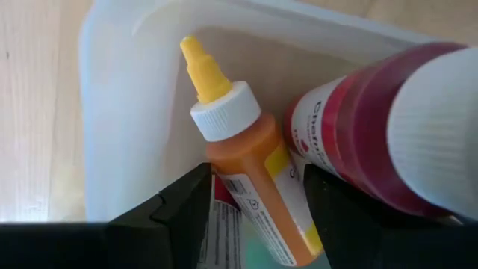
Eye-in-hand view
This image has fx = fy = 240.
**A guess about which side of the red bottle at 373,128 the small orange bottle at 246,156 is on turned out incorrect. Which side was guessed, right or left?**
right

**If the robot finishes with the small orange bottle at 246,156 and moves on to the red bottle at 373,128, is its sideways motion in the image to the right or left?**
right

